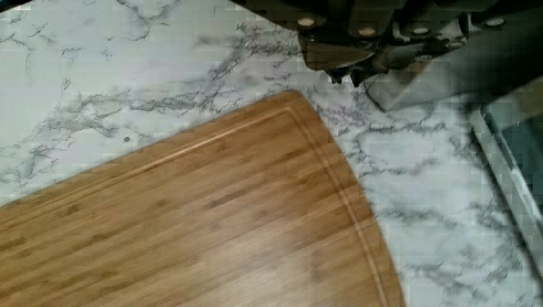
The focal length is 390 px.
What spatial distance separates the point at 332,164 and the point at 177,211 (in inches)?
6.57

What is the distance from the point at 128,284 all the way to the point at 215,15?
0.307 m

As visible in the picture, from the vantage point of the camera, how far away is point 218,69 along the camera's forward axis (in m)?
0.451

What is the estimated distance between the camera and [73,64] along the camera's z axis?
44.8 centimetres

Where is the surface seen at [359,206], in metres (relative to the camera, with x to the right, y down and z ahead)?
(0.084, 0.059, 0.408)

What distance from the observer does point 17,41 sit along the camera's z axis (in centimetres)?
45.2

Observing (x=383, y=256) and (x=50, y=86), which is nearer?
(x=383, y=256)

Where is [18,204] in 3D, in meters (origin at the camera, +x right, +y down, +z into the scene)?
(-0.263, 0.055, 0.402)

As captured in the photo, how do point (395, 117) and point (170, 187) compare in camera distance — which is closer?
point (170, 187)

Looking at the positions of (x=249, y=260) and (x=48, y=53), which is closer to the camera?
(x=249, y=260)

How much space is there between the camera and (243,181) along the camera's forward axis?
410mm

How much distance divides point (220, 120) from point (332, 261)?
0.186 m

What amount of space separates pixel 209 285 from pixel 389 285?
0.589 ft

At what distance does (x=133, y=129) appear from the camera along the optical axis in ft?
1.426

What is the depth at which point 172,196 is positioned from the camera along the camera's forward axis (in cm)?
40.5

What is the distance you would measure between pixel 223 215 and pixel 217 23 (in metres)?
0.223

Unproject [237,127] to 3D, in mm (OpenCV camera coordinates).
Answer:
(-43, -24, 421)

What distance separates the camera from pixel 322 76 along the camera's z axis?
0.453 metres

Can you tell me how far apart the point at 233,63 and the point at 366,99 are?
0.157 m

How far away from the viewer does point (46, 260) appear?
0.391m

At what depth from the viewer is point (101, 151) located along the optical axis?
0.429 metres
